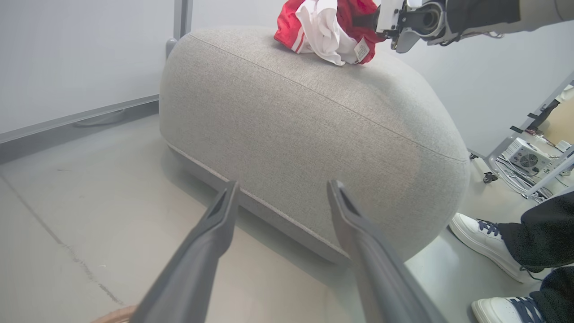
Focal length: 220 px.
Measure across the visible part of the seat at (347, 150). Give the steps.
True size ~ 51.3 cm
Edges: (178, 42), (451, 216)
Size in the image = sqrt((451 - 178)**2 + (216 - 42)**2) = 324 px
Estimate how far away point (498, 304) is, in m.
0.45
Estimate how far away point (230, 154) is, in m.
0.39
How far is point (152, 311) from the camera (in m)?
0.05
